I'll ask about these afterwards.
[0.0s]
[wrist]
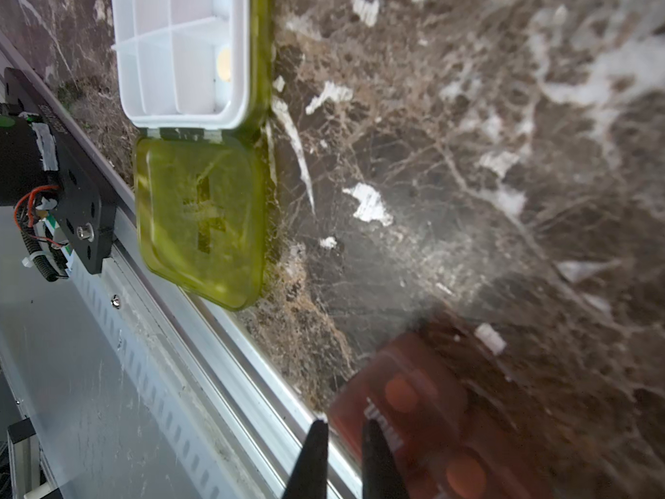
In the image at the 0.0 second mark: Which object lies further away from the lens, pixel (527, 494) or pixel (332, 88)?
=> Pixel (332, 88).
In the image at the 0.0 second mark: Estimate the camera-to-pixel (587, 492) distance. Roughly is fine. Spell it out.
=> Nine centimetres.
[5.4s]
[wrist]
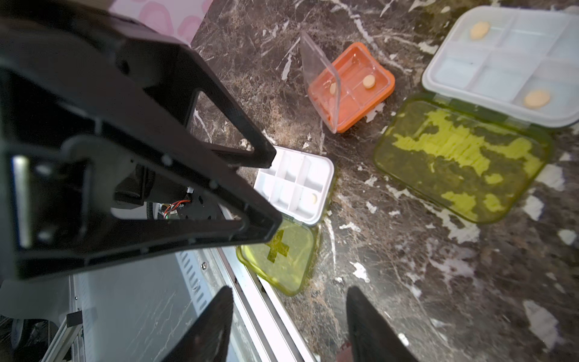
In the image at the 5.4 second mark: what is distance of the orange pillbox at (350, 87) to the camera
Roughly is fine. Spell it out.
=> Twenty-one centimetres.
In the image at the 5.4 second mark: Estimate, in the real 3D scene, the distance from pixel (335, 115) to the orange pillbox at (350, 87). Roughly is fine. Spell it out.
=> Three centimetres.
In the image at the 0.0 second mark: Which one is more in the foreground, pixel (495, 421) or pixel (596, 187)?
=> Pixel (596, 187).
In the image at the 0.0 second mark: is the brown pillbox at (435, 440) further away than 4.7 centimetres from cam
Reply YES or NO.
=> YES.
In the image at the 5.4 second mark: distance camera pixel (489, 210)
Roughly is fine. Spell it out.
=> Fifteen centimetres.
